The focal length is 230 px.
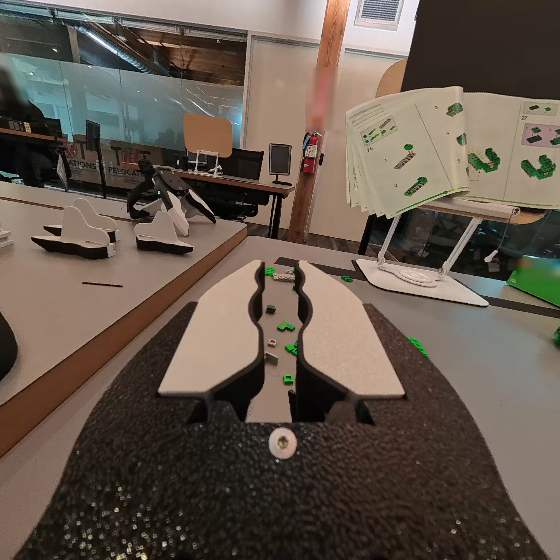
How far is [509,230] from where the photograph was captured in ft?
9.655

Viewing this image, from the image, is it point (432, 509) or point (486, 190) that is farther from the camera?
point (486, 190)

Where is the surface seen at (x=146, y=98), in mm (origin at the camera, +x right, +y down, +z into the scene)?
(-1995, -2719, 3513)

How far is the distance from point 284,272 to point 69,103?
5.350 metres

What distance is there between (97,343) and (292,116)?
3955 mm

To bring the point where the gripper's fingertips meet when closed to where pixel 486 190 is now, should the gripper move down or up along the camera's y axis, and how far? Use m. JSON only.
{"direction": "up", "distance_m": 0.145}

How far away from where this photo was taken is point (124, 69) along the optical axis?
11.155ft

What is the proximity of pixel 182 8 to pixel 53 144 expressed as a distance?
7.926 feet

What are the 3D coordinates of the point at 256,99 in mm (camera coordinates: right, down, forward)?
(-326, -2541, 3304)

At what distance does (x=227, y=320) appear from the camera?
86 mm

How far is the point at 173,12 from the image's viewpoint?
2991mm

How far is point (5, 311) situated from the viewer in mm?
191

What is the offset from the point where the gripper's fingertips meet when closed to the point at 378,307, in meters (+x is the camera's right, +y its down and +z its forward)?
(0.153, 0.052, 0.221)

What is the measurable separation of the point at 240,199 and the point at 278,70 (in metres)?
2.659

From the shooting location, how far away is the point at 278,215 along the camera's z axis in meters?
2.002

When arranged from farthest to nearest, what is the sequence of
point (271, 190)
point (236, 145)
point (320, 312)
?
point (236, 145) > point (271, 190) > point (320, 312)

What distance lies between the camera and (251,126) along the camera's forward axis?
3.441 metres

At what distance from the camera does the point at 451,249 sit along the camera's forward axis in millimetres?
2733

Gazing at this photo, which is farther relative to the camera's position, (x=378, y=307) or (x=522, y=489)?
(x=378, y=307)

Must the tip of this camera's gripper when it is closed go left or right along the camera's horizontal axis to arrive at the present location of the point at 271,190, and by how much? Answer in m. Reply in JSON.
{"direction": "left", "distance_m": 0.061}

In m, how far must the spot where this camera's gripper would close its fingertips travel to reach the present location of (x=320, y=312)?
0.060

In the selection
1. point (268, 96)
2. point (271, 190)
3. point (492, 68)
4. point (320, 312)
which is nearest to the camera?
point (320, 312)

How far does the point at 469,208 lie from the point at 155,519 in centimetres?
53.7

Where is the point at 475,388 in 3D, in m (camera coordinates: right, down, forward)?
(0.196, 0.109, 0.235)

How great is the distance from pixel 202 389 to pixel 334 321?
0.049m

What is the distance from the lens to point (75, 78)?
3512 mm

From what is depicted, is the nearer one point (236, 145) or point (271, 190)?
point (271, 190)
